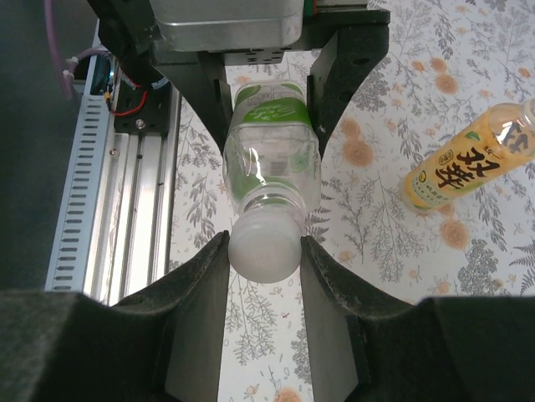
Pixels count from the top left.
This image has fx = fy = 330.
**Question:** For my lab report, what is the width of the bottle near (272, 162)?
A: 16.8 centimeters B: 3.0 centimeters C: 5.4 centimeters D: 9.5 centimeters
**Answer:** C

**Question:** For this photo, is the bottle near (272, 162) or the white cap near (264, 246) closer to the camera?
A: the white cap B: the bottle
**Answer:** A

**Question:** Estimate how far the bottle near (272, 162) lies from the white cap near (264, 246) in the physical scene.
A: 2.6 centimeters B: 5.0 centimeters
**Answer:** B

